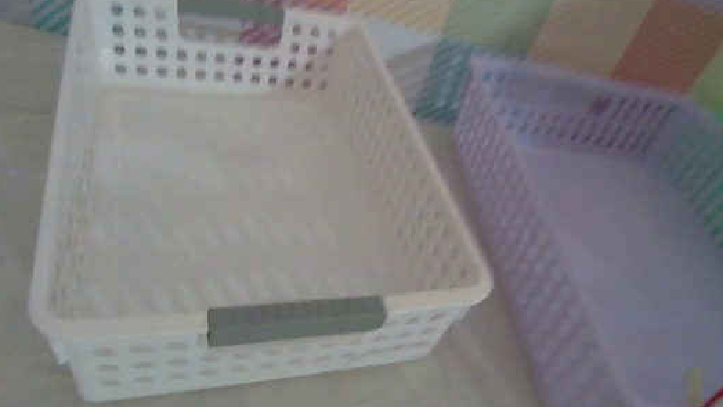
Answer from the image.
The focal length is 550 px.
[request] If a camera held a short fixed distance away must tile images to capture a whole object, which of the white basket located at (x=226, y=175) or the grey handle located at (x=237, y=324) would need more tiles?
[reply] the white basket
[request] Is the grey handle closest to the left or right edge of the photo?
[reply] left
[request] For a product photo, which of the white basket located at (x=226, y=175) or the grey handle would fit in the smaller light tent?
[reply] the grey handle
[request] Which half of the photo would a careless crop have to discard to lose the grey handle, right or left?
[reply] left
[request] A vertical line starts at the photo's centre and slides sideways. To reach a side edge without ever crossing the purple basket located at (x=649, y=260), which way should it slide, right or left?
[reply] left
